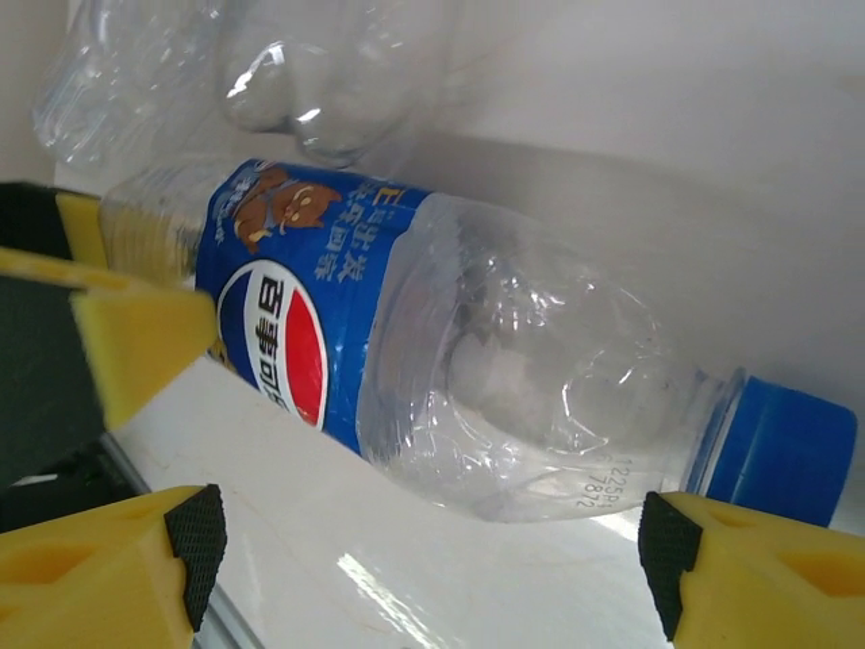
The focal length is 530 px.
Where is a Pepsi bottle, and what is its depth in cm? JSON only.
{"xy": [437, 330], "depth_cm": 12.3}
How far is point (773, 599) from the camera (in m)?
0.062
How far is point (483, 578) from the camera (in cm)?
15.7
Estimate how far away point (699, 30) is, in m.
0.118
